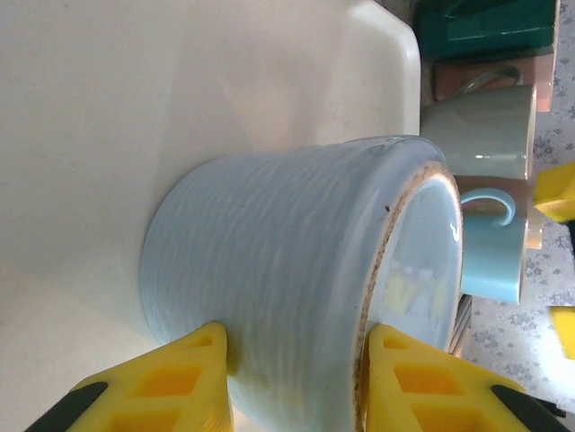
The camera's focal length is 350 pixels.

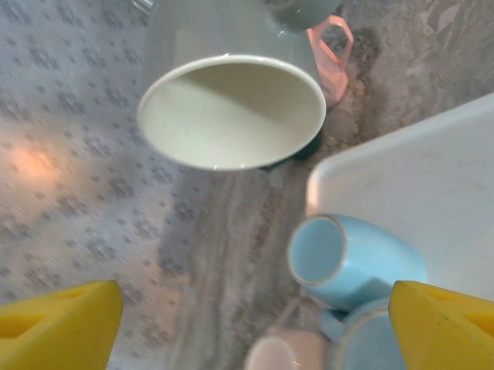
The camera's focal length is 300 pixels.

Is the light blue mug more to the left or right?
right
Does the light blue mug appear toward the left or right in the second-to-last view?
right
